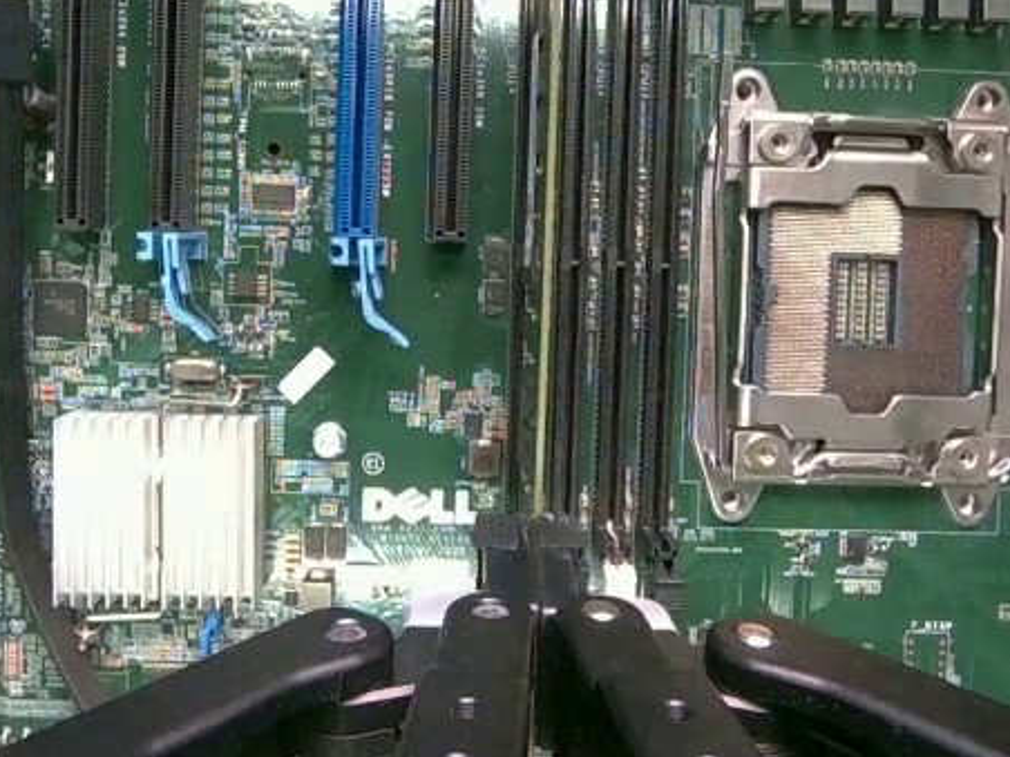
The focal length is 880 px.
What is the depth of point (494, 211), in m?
0.200
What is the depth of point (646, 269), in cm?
19.9
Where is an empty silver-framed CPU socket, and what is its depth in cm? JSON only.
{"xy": [865, 295], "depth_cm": 20.0}
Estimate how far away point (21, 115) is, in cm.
18.3
